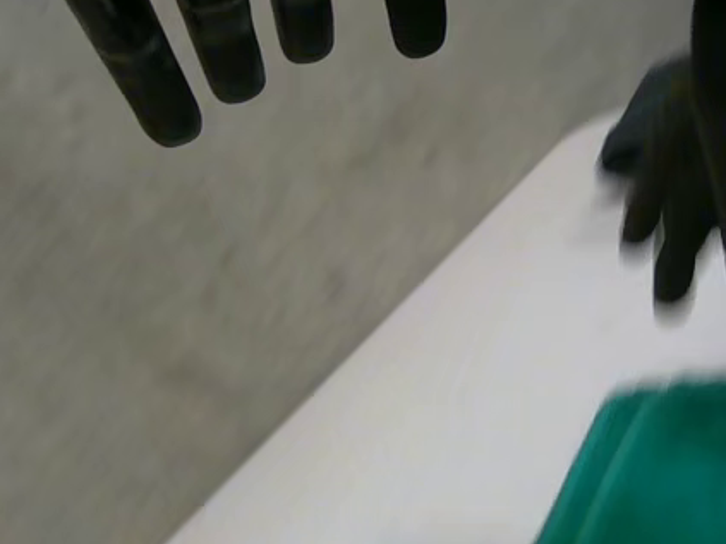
The 3D distance between point (431,426) and point (598,59) comes to 715 millimetres.
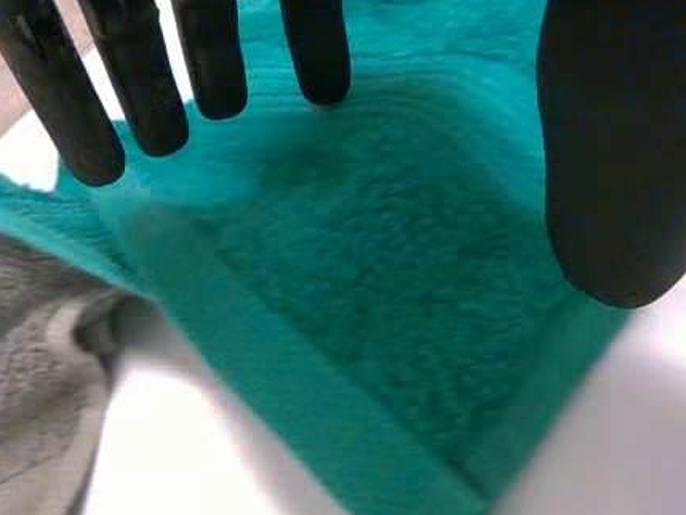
The 3D distance between point (19,243) and point (253,480) comes to 117 millimetres.
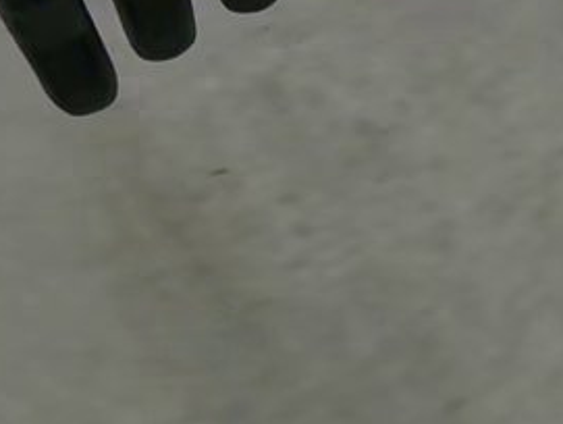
The 3D distance between point (210,408) and point (212,186) comes to 171 millimetres.
